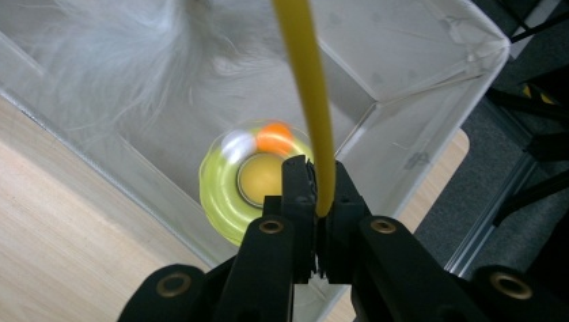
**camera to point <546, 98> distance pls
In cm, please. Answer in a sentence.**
Point <546, 98> sits 120.6 cm from the camera.

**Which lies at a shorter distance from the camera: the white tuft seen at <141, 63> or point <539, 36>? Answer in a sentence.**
Looking at the white tuft seen at <141, 63> and point <539, 36>, what sits nearer the lens is the white tuft seen at <141, 63>.

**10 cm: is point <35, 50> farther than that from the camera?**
Yes

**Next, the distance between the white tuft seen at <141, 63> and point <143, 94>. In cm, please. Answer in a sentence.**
distance from the white tuft seen at <141, 63> to point <143, 94> is roughly 4.0 cm

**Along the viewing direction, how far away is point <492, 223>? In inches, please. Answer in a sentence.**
The z-distance from the camera to point <492, 223> is 45.8 in.

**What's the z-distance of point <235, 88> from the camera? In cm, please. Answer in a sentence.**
Looking through the camera, point <235, 88> is about 38.6 cm away.

